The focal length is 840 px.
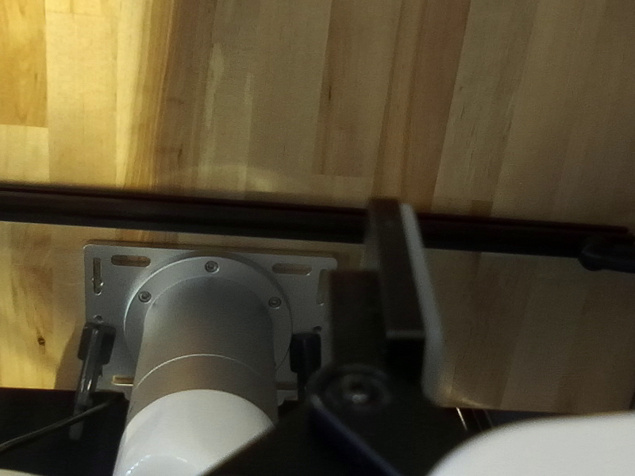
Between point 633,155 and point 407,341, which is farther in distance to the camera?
point 633,155

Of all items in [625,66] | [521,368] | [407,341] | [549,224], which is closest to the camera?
[407,341]

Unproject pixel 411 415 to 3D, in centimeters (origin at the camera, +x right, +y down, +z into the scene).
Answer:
(1.1, 2.1, 9.8)

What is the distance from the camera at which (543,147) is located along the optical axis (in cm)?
61.1

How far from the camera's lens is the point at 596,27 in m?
0.578

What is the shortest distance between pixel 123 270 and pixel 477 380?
300mm

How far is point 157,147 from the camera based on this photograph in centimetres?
58.3

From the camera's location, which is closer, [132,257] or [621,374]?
[132,257]

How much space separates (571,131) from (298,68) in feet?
0.662

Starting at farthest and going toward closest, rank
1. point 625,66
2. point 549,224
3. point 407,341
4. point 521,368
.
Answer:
point 521,368, point 549,224, point 625,66, point 407,341

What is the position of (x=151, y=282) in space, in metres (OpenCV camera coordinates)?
(-0.119, 0.032, 0.596)

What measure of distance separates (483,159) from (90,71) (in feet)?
0.925

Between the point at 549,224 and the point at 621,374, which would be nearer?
the point at 549,224

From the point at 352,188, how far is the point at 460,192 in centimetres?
8.1

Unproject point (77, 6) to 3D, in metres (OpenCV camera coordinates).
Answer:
(-0.155, -0.149, 0.537)

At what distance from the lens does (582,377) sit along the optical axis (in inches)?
27.61

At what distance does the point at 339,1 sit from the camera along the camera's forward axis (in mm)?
553

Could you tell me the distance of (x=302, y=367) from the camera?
637 millimetres

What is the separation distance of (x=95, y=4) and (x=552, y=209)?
357 mm

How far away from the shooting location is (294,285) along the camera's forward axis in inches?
24.81

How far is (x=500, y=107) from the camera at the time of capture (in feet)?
1.952

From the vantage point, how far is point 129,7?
1.776ft
